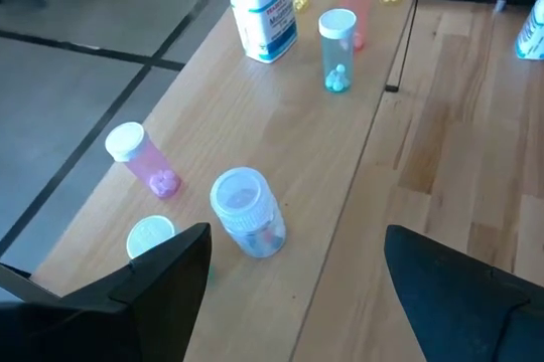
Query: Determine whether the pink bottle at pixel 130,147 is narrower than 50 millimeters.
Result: yes
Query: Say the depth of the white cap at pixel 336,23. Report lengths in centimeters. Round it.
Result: 23
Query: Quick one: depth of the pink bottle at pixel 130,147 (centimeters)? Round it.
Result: 20
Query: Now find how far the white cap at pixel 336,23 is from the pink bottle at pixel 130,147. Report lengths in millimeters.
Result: 165
